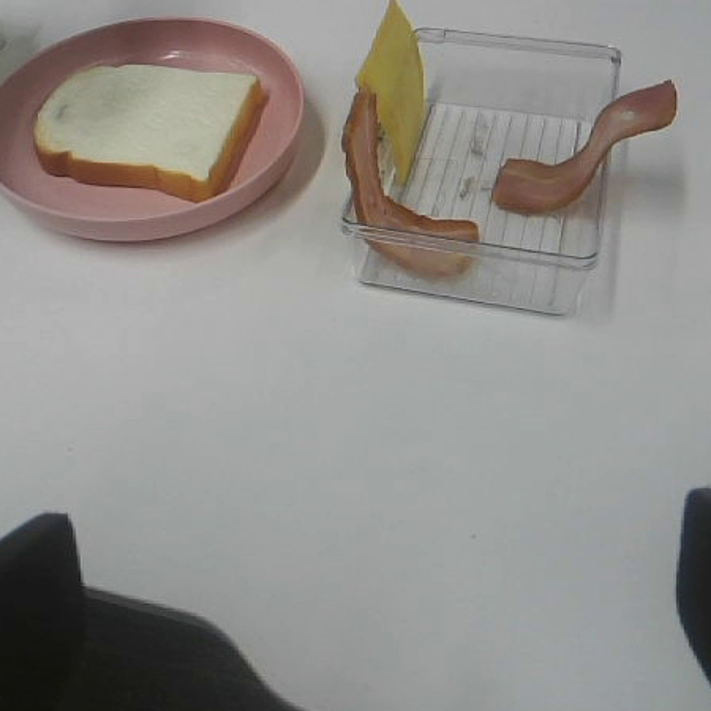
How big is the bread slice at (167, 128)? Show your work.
Physical size ≈ 13.1 cm
Endpoints: (43, 107), (245, 141)
Apparent size = √((245 - 43)² + (141 - 107)²) = 205 px
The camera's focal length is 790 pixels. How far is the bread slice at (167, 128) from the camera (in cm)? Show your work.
Depth = focal length · physical size / apparent size = 790 · 13.1 / 205 = 50.5 cm
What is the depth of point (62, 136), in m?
0.484
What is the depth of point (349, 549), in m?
0.346
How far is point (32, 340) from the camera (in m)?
0.423
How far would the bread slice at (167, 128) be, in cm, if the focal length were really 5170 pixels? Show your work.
Depth = focal length · physical size / apparent size = 5170 · 13.1 / 205 = 330.4 cm
